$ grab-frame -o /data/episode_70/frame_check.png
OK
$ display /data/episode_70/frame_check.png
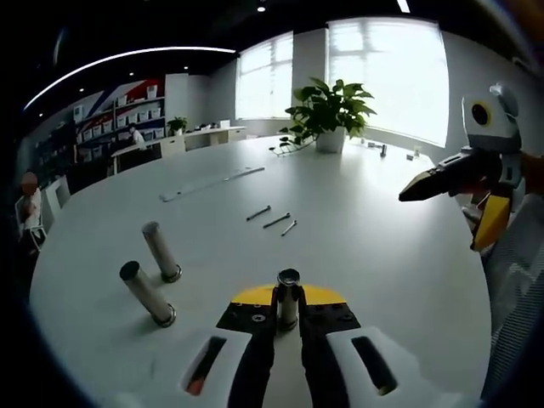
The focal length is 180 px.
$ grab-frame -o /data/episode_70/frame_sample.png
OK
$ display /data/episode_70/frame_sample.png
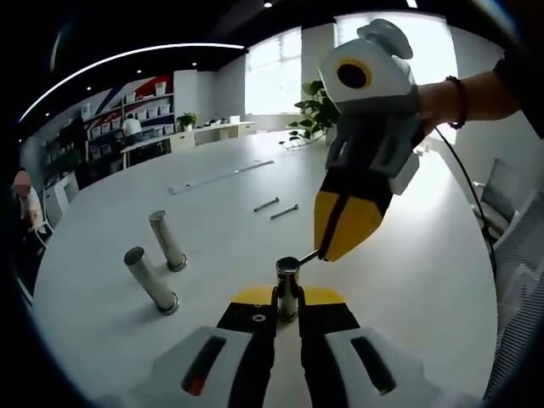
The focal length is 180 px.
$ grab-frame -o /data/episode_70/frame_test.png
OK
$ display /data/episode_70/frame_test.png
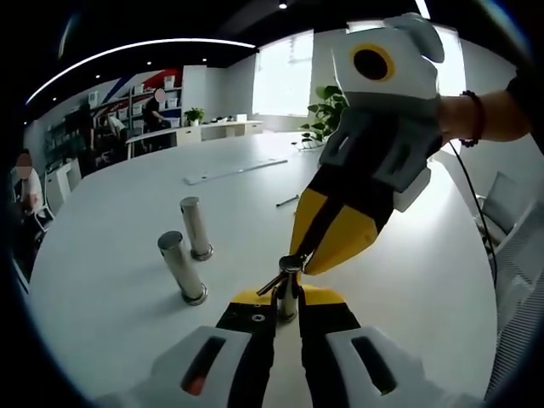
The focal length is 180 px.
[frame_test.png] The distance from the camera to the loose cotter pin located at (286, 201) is 30 cm.
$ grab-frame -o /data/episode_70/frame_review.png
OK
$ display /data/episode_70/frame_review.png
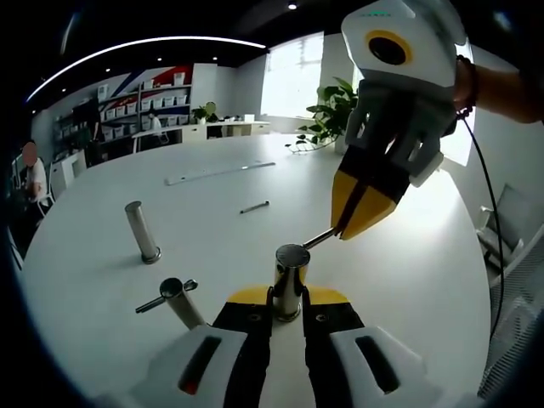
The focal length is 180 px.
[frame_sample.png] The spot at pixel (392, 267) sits 17 cm from the camera.
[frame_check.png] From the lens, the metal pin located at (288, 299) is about 11 cm away.
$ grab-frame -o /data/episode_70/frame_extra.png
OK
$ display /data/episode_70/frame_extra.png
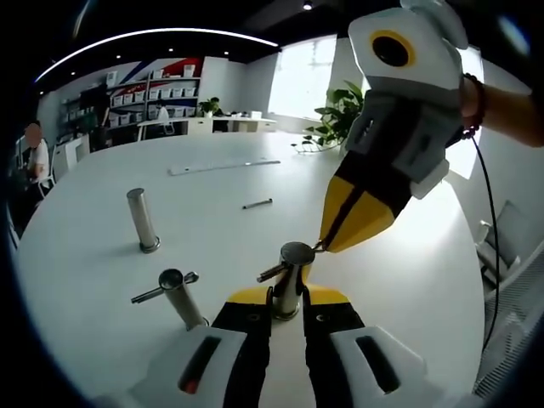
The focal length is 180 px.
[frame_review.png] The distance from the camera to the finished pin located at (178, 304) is 7 cm.
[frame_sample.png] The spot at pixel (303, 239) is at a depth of 22 cm.
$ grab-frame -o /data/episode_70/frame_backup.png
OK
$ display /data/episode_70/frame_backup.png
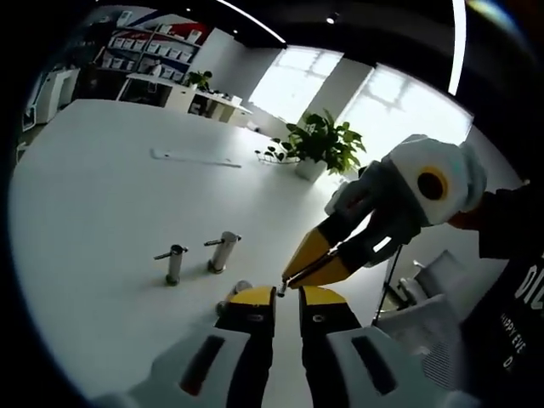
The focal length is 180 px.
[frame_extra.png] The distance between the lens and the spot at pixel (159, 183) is 28 cm.
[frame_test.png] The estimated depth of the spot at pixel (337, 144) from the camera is 12 cm.
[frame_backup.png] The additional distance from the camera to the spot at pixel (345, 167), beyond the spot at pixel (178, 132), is 33 cm.
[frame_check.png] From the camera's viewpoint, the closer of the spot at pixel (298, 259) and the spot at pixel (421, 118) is the spot at pixel (298, 259).
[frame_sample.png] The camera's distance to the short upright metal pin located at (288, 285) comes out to 10 cm.
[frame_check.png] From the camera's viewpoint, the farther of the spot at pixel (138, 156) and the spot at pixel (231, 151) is the spot at pixel (138, 156).
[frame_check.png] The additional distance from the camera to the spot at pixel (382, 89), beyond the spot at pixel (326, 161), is 109 cm.
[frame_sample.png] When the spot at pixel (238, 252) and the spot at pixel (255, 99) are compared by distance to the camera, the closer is the spot at pixel (238, 252).
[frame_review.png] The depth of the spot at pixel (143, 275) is 13 cm.
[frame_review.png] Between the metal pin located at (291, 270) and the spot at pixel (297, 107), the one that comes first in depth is the metal pin located at (291, 270).
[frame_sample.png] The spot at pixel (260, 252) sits 20 cm from the camera.
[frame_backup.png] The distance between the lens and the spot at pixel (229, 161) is 56 cm.
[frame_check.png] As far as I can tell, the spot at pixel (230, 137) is 300 cm from the camera.
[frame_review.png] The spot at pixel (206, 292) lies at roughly 13 cm from the camera.
